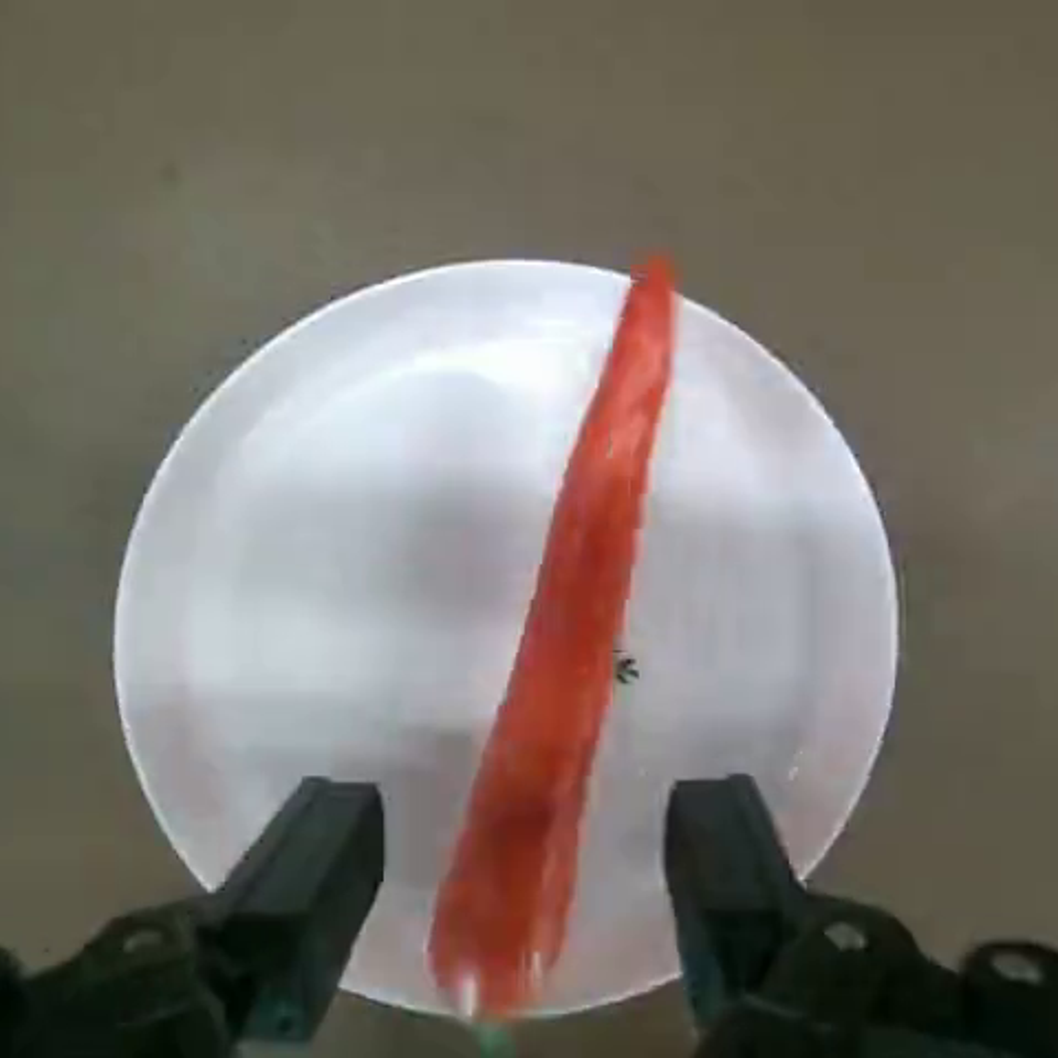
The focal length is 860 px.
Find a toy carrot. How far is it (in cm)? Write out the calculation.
Pixel: (580, 642)
Endpoints: (483, 1017), (610, 342)
Apparent size = sqrt((610 - 483)^2 + (1017 - 342)^2) = 687 px
Actual size: about 15.9 cm
Distance from the camera = focal length * actual size / apparent size = 860 * 15.9 / 687 = 19.9 cm
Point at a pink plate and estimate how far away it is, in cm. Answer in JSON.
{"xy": [311, 576], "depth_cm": 20.4}
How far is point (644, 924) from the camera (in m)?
0.224
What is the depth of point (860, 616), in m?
0.215
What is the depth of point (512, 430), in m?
0.207
